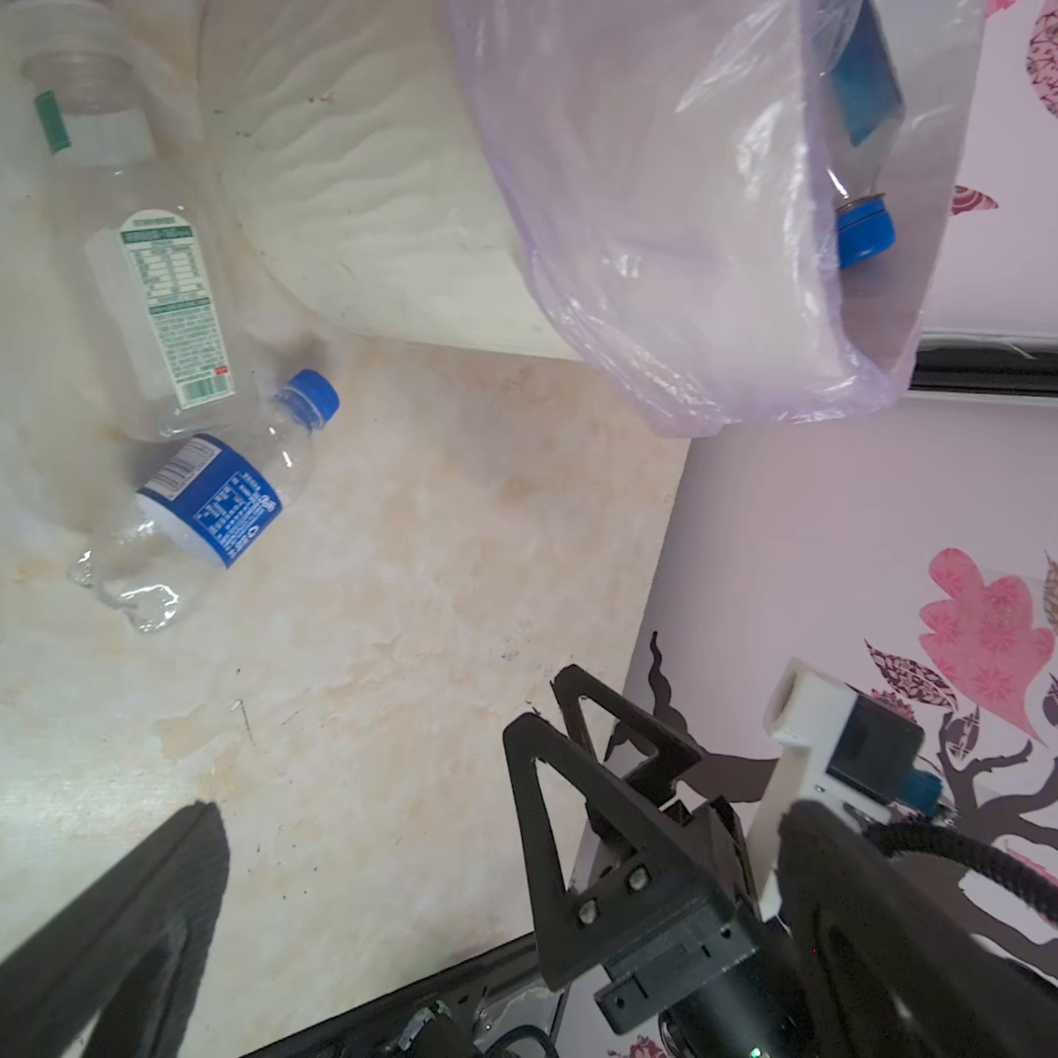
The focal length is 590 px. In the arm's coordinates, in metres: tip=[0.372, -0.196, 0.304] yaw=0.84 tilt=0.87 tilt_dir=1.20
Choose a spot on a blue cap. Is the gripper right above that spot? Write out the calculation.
Blue cap: at (866, 222)
Spot straight below the gripper: (39, 533)
Gap right in the image ≈ 0.279 m
Gap up in the image ≈ 0.136 m
Image right, in the arm's axes = (cos(yaw), sin(yaw)) = (cos(0.84), sin(0.84)) = (0.667, 0.745)
Image up, in the arm's axes = (-sin(yaw), cos(yaw)) = (-0.745, 0.667)
Move = gap right × image right + gap up × image up = 0.279 × (0.667, 0.745) + 0.136 × (-0.745, 0.667) = (0.085, 0.299) m
Target = tip + move = (0.372, -0.196) + (0.085, 0.299) = (0.457, 0.103) m
Distance to move = √(0.085² + 0.299²) = 0.311 m
Lined up (within 0.02 m)? 0.311 ≥ 0.02, so no
